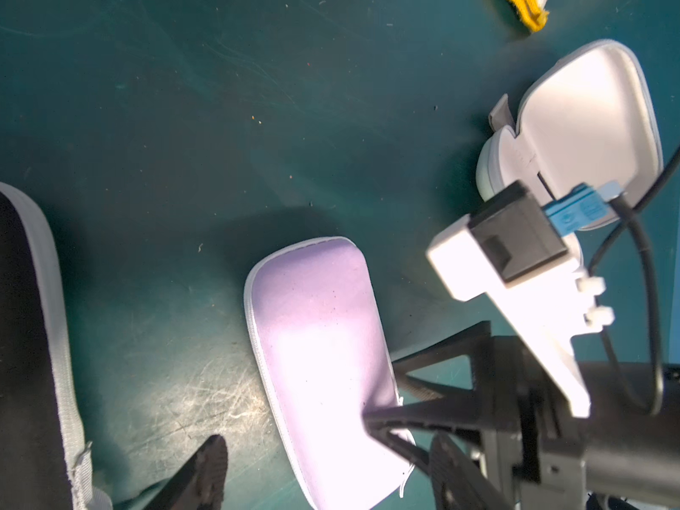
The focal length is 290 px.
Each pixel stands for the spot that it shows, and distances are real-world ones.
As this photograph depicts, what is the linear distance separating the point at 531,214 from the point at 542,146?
21.3cm

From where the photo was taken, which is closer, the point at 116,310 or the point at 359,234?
the point at 116,310

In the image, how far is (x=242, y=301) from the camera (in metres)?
0.18

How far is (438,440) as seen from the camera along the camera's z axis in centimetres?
8.5

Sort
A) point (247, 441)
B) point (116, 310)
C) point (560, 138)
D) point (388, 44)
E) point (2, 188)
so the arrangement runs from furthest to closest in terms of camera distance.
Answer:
point (560, 138)
point (388, 44)
point (247, 441)
point (116, 310)
point (2, 188)

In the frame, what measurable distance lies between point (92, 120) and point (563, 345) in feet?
0.82

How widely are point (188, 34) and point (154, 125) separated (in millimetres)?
53

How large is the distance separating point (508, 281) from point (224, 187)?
158mm

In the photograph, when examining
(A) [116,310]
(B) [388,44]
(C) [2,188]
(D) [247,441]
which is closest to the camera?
(C) [2,188]

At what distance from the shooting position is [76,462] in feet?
0.41

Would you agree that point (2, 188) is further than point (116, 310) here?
No

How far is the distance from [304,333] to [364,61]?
18.4 centimetres

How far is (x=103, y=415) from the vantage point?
14.9 centimetres

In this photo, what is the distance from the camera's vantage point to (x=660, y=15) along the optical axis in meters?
0.40

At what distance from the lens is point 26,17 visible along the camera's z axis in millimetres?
136

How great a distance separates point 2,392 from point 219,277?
0.336 feet

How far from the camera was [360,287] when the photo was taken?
177mm

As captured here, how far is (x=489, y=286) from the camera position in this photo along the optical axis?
0.12 metres

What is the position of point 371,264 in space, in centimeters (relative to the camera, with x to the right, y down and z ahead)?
(2.4, 0.9, 22.4)

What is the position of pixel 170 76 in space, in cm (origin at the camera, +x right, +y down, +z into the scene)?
(-9.5, -9.3, 16.2)

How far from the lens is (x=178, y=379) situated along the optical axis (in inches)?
6.52

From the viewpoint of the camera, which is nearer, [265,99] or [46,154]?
[46,154]

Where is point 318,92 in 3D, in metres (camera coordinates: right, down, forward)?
(-0.015, -0.102, 0.201)
